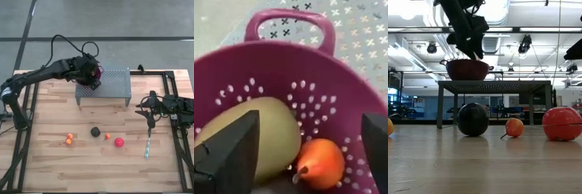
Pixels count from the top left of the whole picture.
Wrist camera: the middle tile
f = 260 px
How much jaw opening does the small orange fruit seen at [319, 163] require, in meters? 0.032 m
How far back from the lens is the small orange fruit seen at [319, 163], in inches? 6.5 in
